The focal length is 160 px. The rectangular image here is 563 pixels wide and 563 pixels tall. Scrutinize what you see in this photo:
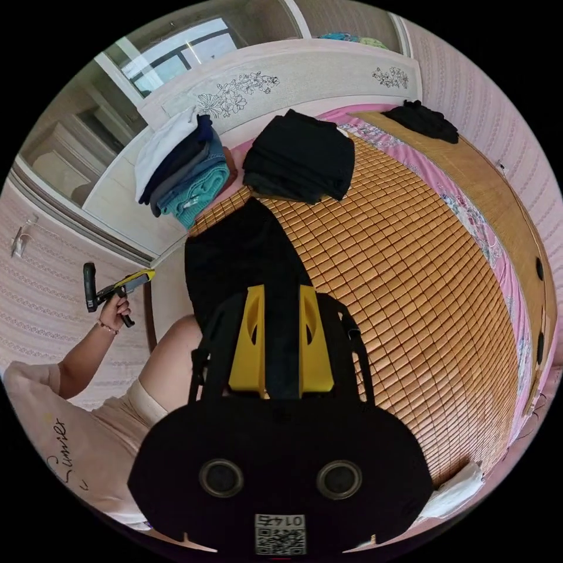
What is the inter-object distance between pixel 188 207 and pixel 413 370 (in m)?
0.857

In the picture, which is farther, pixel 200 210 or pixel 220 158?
pixel 200 210

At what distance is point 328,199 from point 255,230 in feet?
0.830

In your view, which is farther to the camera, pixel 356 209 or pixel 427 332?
pixel 356 209

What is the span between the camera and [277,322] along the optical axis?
0.408 metres

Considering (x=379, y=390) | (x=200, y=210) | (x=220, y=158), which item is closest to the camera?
(x=379, y=390)

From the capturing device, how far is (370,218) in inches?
16.55

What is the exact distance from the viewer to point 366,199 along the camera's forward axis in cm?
43.8

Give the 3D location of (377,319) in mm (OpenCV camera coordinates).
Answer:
(226, 74, 355)

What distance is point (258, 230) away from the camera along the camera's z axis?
497 millimetres

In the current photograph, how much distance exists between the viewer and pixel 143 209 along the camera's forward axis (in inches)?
37.06

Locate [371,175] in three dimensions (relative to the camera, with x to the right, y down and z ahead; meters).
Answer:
(0.318, -0.411, 0.462)

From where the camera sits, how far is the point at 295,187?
0.436m

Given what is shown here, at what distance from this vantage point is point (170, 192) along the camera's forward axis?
1.434 feet

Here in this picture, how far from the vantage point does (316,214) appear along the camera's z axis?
46.7cm

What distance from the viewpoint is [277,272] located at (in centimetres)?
44.4

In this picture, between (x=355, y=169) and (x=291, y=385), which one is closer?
(x=291, y=385)

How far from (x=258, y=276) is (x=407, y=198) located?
552mm

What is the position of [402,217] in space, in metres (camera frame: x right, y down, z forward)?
(0.360, -0.217, 0.397)

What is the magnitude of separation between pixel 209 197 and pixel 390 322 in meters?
0.662

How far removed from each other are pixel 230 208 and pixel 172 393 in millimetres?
661

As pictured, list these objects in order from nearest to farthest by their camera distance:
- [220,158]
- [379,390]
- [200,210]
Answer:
[379,390] → [220,158] → [200,210]

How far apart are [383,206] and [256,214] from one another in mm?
414
